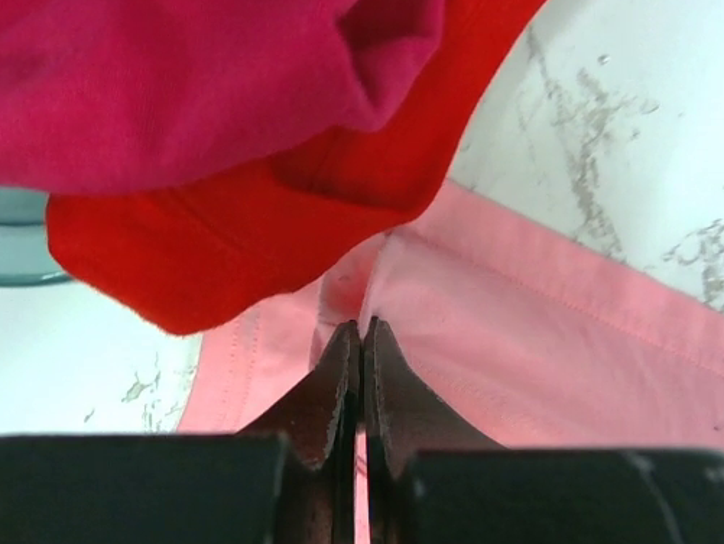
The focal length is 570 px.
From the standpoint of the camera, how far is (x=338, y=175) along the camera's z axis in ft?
0.396

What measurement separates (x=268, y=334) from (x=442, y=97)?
0.115m

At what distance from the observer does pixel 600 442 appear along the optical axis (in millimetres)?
212

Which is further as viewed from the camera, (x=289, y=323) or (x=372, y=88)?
(x=289, y=323)

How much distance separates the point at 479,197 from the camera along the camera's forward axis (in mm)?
218

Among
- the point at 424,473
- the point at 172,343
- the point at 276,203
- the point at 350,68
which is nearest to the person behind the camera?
the point at 424,473

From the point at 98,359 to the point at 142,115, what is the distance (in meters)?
0.162

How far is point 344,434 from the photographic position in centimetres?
8.0

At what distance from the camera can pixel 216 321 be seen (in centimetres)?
13.1

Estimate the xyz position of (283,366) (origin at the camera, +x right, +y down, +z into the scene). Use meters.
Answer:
(-0.029, 0.035, 0.210)

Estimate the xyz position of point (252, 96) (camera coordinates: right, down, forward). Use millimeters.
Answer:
(-18, -28, 91)

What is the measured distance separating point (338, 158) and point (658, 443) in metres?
0.175

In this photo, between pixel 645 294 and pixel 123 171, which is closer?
pixel 123 171

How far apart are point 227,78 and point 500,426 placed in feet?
0.536

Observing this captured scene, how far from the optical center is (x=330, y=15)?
0.089 m

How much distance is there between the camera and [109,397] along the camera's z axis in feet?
0.754

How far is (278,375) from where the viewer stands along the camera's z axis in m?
0.211
